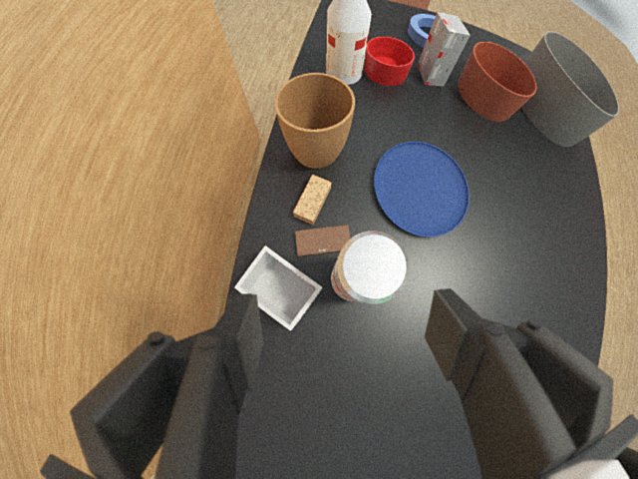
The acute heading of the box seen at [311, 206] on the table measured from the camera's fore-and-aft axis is 27°.
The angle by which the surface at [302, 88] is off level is 89°.
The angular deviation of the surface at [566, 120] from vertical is 2°.
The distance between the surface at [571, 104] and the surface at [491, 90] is 15 centimetres.
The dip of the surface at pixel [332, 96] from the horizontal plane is 88°.
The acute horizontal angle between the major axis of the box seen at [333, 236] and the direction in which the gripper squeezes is 6°.
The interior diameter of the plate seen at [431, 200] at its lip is 13 centimetres.
